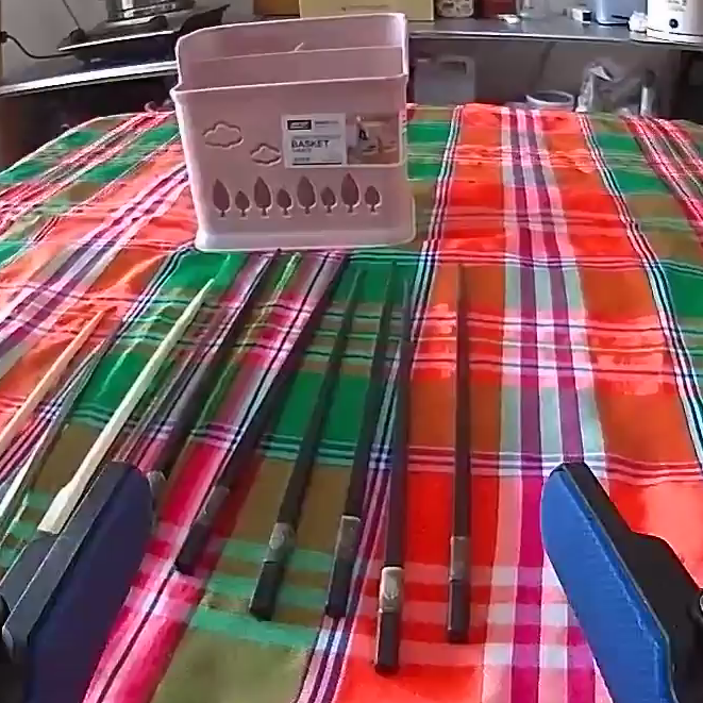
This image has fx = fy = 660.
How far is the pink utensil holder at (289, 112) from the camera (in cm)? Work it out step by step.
Physical size ≈ 13.9 cm
Edges: (182, 137), (404, 129)
Apparent size = sqrt((404 - 182)^2 + (137 - 129)^2) = 222 px
Distance = focal length * physical size / apparent size = 660 * 13.9 / 222 = 41.3 cm
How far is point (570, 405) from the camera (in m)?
0.27
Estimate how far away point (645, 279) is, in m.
0.35
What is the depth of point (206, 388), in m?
0.30
